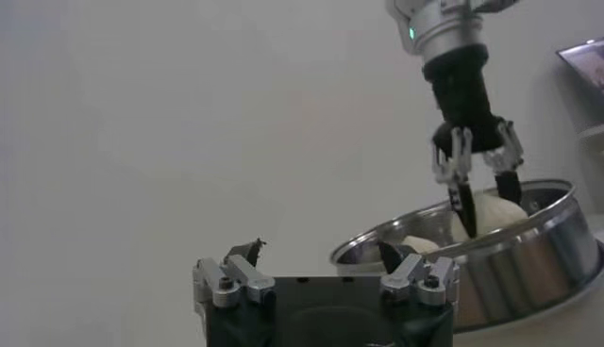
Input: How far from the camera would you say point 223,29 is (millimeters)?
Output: 722
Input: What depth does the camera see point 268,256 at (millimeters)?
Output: 685
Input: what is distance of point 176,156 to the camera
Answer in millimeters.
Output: 670
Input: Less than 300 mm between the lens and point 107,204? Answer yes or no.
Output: no
